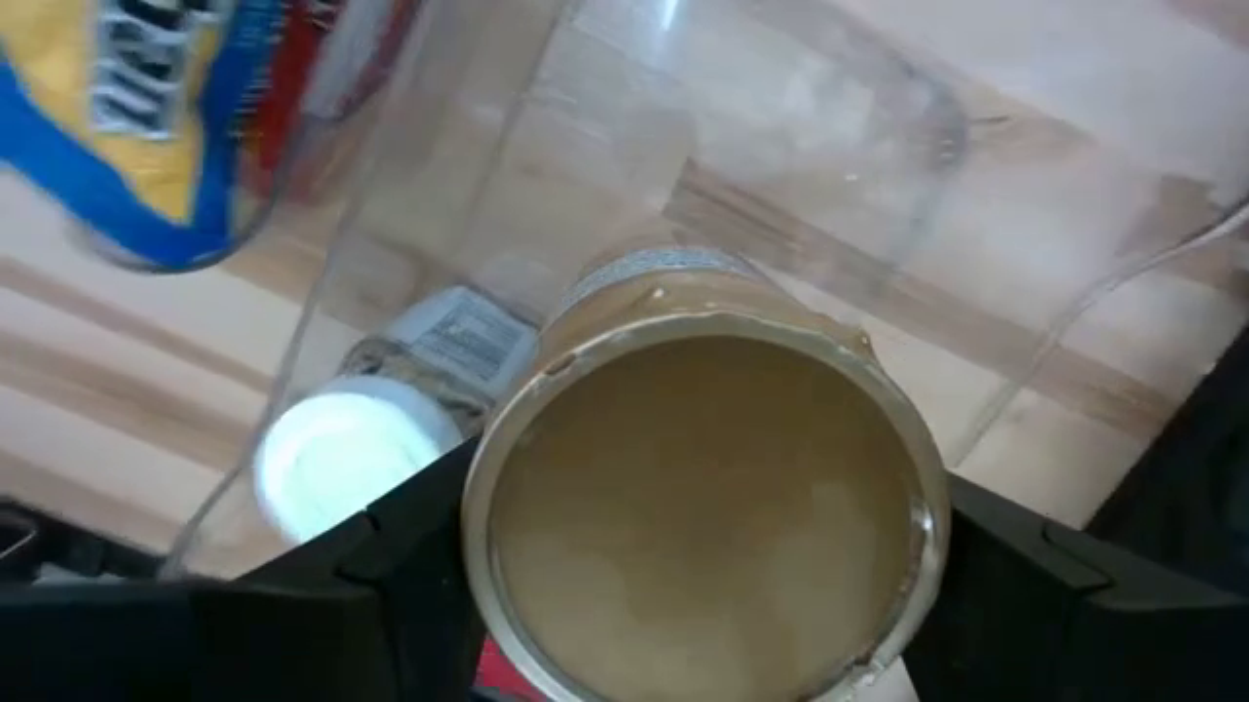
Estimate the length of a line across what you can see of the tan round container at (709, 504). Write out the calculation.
Physical size ≈ 5.5 cm
Edges: (473, 471), (943, 476)
Size in pixels = sqrt((943 - 473)^2 + (476 - 471)^2) = 470 px
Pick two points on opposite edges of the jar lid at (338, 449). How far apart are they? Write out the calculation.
Physical size ≈ 4.5 cm
Edges: (260, 501), (423, 394)
Size in pixels = sqrt((423 - 260)^2 + (501 - 394)^2) = 195 px
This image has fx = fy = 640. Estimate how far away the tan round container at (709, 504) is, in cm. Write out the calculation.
Distance from the camera = focal length * physical size / size in pixels = 640 * 5.5 / 470 = 7.5 cm
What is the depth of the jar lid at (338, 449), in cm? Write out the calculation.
Distance from the camera = focal length * physical size / size in pixels = 640 * 4.5 / 195 = 14.8 cm
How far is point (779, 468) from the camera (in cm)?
7.9
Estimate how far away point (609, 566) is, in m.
0.084
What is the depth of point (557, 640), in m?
0.085
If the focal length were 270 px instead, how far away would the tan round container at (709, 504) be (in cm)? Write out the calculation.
Distance from the camera = focal length * physical size / size in pixels = 270 * 5.5 / 470 = 3.2 cm
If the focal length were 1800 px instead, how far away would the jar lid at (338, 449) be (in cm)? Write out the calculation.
Distance from the camera = focal length * physical size / size in pixels = 1800 * 4.5 / 195 = 41.5 cm
